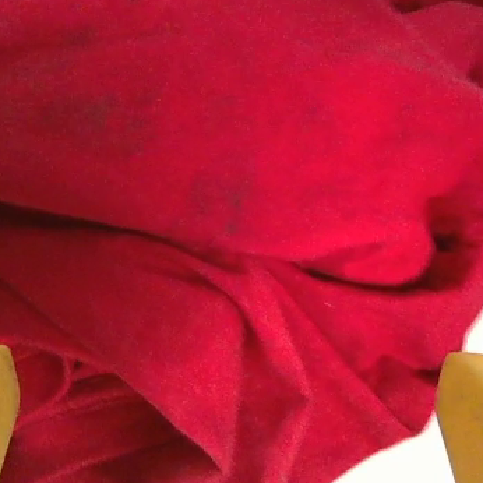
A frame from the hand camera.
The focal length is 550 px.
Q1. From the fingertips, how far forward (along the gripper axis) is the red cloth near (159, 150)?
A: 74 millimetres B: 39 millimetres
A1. A: 74 millimetres

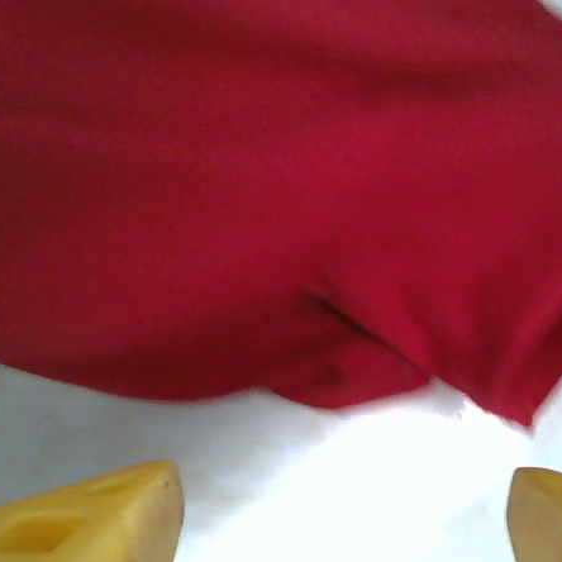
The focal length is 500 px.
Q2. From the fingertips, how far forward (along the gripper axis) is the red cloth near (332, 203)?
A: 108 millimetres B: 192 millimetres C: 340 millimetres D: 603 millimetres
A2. A: 108 millimetres

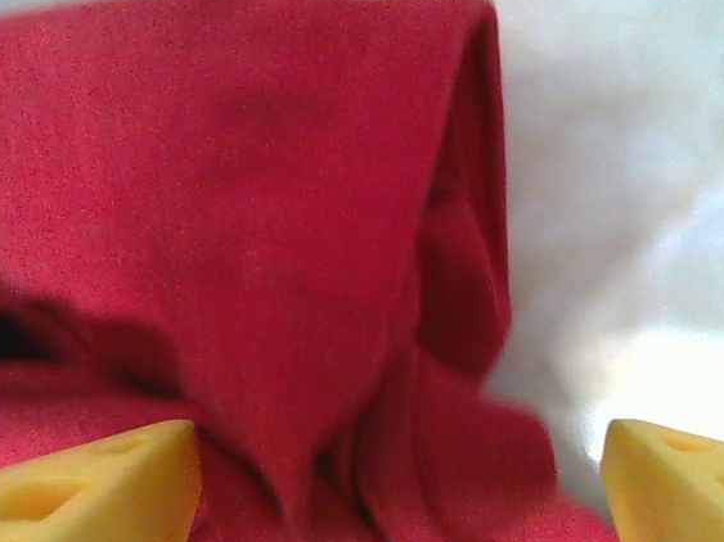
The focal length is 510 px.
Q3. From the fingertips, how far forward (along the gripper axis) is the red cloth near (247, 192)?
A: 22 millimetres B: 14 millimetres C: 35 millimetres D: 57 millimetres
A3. C: 35 millimetres

